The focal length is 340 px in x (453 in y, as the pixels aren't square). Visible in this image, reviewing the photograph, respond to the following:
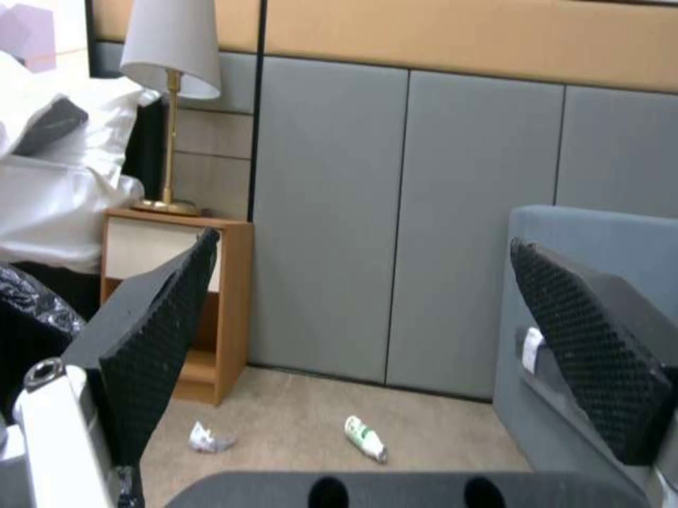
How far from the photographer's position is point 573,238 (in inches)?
41.10

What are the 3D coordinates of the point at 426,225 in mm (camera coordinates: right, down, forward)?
(313, -80, 1241)

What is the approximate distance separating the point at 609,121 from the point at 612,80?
10.2 cm

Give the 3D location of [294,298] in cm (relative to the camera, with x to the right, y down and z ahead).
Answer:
(-17.2, 12.4, 130.8)

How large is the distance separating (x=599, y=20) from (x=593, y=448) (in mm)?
1062

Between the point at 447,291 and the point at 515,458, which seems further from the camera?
the point at 447,291

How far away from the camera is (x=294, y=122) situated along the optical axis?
4.123ft

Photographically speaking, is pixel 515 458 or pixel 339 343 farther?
pixel 339 343

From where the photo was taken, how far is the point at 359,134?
1238 millimetres

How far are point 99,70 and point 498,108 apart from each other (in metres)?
1.463

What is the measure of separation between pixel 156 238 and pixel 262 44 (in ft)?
2.117

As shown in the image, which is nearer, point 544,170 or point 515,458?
point 515,458

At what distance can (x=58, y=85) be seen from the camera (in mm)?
1130

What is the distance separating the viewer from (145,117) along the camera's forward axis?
1.272m

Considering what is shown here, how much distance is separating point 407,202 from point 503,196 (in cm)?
33.2

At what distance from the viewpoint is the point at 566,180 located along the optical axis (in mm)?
1187

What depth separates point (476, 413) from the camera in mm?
1194

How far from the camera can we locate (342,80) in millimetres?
1229

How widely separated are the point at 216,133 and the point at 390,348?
2.902 ft

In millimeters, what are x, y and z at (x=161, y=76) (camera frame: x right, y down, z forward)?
(-615, -463, 1181)

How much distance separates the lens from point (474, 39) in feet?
3.874
